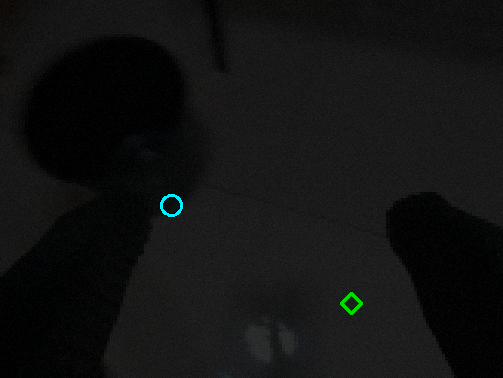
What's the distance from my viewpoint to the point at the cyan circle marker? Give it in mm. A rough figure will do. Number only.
743

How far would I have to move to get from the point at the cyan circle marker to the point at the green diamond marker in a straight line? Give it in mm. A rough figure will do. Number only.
378

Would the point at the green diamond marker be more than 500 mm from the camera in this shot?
yes

